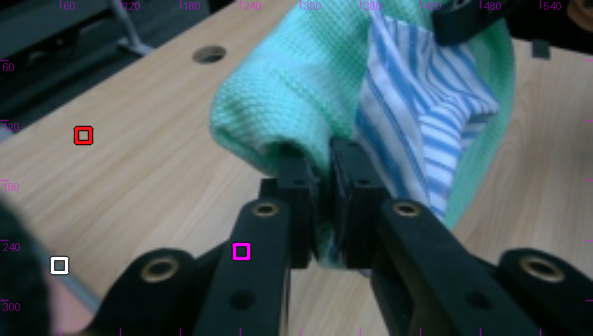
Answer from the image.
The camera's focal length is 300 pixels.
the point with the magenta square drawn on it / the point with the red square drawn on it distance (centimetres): 38.1
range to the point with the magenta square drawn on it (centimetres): 6.1
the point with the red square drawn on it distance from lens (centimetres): 35.2
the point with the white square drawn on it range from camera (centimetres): 25.0
